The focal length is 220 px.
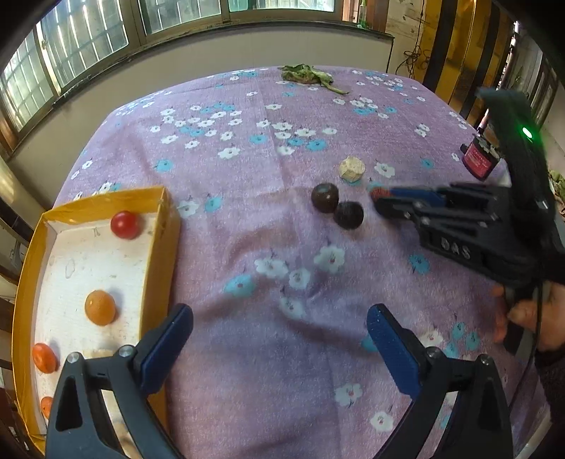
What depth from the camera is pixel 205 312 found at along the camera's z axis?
15.4cm

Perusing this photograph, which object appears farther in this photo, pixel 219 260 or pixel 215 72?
pixel 215 72

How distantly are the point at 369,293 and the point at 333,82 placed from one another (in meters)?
0.431

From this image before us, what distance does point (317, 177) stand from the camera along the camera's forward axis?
21.5 centimetres

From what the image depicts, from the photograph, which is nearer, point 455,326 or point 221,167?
point 455,326

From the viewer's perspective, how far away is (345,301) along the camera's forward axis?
0.511 ft

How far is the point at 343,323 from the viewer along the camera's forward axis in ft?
0.484

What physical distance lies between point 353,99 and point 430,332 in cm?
37.8

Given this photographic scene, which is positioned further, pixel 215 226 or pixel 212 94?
pixel 212 94

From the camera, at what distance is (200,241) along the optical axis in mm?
185

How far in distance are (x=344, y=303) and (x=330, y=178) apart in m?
0.129

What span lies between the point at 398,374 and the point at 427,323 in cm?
10.6

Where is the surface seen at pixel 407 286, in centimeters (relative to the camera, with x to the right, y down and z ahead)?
(10.9, 3.7, 15.9)

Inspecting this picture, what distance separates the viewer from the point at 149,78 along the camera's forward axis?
0.718 metres

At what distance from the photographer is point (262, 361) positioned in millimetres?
138

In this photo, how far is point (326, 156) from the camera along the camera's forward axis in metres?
0.232

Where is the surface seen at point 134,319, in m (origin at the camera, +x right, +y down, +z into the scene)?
(-0.125, 0.066, 0.148)

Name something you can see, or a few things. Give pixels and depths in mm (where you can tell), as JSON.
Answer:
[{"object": "red tomato", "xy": [125, 224], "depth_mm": 168}, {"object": "yellow box", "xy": [160, 247], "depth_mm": 150}, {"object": "date", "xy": [379, 192], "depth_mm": 189}, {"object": "red packet", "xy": [479, 158]}]
